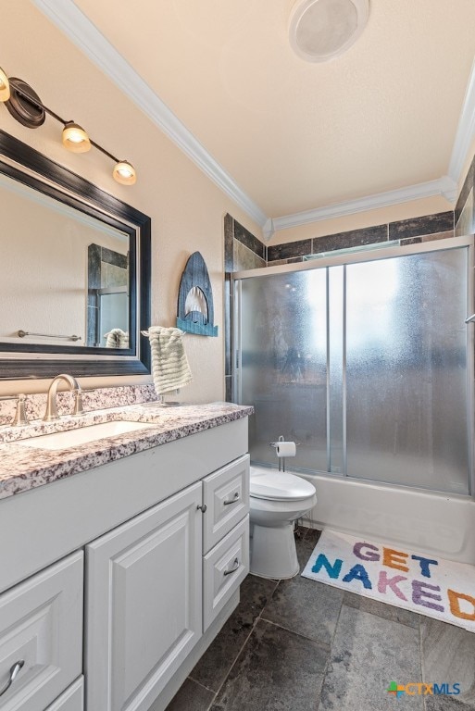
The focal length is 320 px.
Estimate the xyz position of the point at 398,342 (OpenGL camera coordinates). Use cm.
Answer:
(103, 9, -205)

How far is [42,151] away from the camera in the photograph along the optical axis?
1149 millimetres

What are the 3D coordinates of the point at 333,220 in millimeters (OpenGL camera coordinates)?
(824, 1153, -2746)

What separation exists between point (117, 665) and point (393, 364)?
1.94 meters

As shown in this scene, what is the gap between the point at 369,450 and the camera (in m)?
2.11

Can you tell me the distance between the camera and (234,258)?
2496 mm

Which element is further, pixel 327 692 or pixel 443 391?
pixel 443 391

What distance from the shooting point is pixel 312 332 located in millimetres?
2311

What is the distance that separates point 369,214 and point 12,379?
2.69 metres

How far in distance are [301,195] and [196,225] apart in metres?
1.02

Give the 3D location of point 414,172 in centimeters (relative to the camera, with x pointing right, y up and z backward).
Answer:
(123, 127, -224)

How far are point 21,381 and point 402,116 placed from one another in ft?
7.39

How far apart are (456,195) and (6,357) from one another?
2.87m

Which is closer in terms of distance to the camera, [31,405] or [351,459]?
[31,405]

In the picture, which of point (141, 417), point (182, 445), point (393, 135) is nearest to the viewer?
point (182, 445)

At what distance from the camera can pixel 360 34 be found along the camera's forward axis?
1318 mm

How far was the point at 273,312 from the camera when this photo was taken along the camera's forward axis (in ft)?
8.05

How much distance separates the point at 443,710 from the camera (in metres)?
1.02

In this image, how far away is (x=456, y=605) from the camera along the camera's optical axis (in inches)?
57.8

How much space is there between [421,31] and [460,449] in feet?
6.69

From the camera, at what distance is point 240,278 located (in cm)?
248

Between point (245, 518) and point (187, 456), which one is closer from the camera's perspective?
point (187, 456)

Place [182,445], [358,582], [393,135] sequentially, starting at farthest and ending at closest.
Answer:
[393,135]
[358,582]
[182,445]
